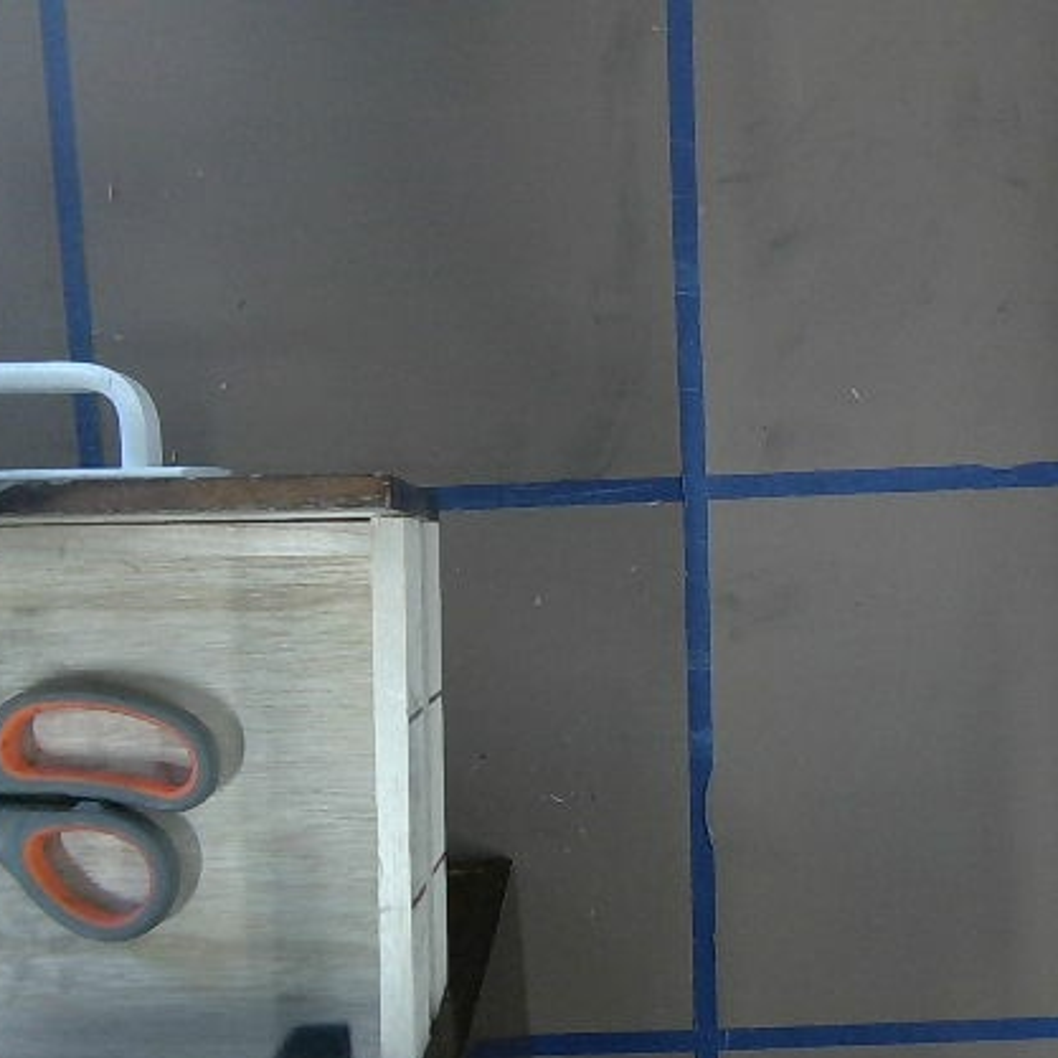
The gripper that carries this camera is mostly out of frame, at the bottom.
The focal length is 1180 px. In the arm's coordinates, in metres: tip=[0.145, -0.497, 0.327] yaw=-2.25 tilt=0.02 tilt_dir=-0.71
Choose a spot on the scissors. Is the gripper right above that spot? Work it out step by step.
Scissors: at (67, 787)
Where the gripper would land: (652, 687)
Gap right in the image ≈ -0.184 m
Gap up in the image ≈ -0.008 m
Image right, in the arm's axes = (cos(yaw), sin(yaw)) = (cos(-2.25), sin(-2.25)) = (-0.628, -0.778)
Image up, in the arm's axes = (-sin(yaw), cos(yaw)) = (0.778, -0.628)
Move = gap right · image right + gap up · image up = -0.184 · (-0.628, -0.778) + (-0.008) · (0.778, -0.628) = (0.109, 0.148) m
Target = tip + move = (0.145, -0.497) + (0.109, 0.148) = (0.254, -0.349) m
Length of the move = √(0.109² + 0.148²) = 0.184 m
Lined up (within 0.02 m)? 0.184 ≥ 0.02, so no
